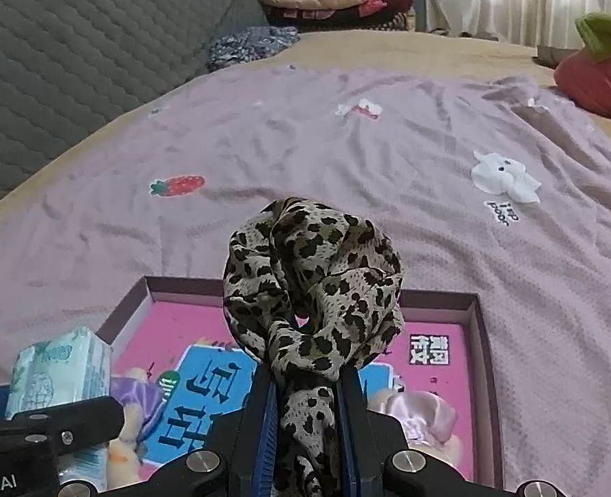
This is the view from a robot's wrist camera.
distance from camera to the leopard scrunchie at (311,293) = 123 mm
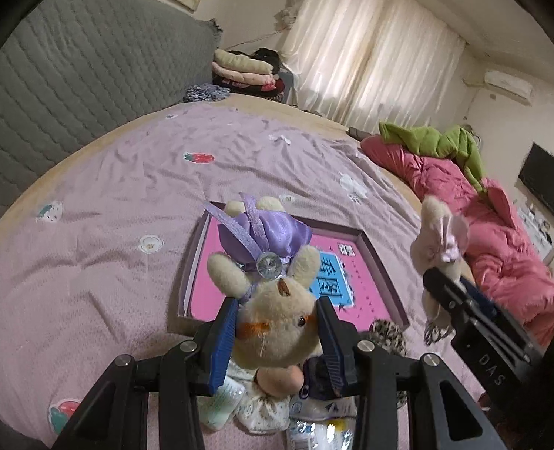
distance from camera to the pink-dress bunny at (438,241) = 141 mm
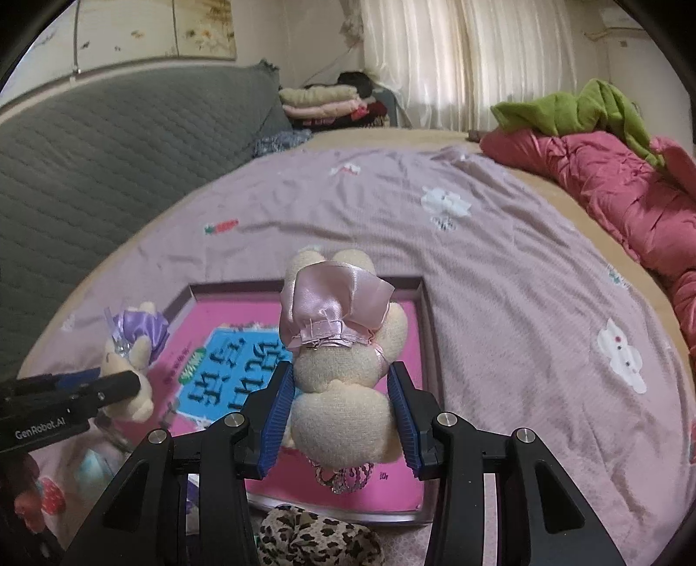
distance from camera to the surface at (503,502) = 51 mm
